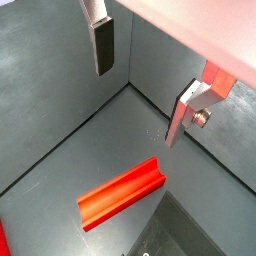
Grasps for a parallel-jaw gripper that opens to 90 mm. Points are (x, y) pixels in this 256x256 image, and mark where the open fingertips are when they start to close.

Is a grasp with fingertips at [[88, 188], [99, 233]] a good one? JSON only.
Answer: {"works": false, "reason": "off_balance"}

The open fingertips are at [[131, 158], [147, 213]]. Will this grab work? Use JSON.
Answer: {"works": true}

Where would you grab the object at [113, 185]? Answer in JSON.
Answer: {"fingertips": [[116, 173], [130, 214]]}

